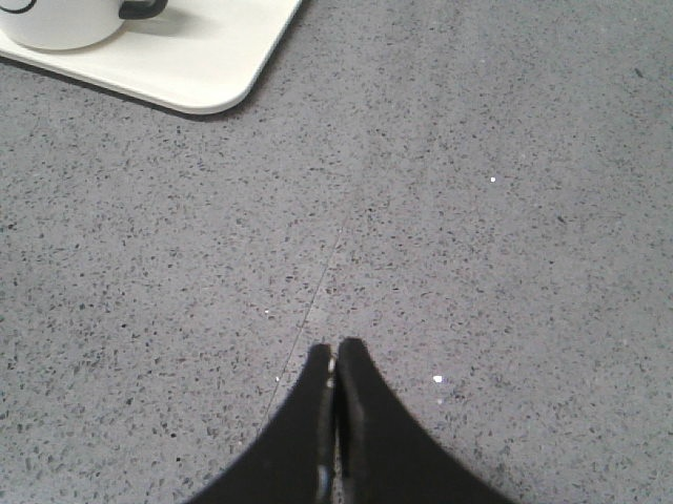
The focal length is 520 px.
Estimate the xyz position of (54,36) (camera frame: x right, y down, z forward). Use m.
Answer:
(-0.178, -0.130, 0.332)

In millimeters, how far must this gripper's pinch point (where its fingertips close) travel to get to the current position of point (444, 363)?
154

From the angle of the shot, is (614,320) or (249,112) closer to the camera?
(614,320)

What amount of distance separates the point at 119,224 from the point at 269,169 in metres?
0.09

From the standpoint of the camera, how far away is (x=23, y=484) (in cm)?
21.3

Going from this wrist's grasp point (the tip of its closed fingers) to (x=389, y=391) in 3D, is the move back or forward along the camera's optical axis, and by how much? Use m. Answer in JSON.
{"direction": "back", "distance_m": 0.026}

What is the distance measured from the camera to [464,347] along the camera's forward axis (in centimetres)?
26.4

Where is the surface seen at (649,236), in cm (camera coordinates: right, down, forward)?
(19.1, -0.2, 31.5)

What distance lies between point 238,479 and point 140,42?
1.185 ft

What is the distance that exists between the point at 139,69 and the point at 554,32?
32.0 cm

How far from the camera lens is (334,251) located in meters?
0.29

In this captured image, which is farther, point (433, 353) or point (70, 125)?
point (70, 125)

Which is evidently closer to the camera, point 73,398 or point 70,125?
point 73,398

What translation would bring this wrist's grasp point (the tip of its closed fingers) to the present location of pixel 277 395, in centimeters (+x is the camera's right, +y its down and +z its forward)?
(-2.9, 4.1, 12.6)

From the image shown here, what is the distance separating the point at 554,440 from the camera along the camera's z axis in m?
0.24

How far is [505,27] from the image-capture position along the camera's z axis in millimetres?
416

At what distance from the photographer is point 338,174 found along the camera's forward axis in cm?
31.7

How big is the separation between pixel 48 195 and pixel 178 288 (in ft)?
0.31

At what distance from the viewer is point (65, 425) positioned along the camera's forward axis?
0.23 metres

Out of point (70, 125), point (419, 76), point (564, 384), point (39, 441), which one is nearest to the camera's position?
point (39, 441)

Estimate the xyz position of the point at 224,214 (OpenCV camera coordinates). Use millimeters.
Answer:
(-62, -14, 293)

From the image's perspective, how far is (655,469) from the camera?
0.792 feet

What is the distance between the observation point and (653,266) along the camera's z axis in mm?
304

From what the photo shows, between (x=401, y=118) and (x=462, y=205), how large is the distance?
7.8 cm

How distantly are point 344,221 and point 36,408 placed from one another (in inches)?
6.91

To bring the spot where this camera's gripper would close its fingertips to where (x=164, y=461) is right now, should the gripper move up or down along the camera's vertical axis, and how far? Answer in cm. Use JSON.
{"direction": "down", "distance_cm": 6.3}

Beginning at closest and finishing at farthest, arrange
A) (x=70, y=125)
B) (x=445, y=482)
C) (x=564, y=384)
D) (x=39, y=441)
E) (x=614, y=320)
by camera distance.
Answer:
(x=445, y=482) → (x=39, y=441) → (x=564, y=384) → (x=614, y=320) → (x=70, y=125)
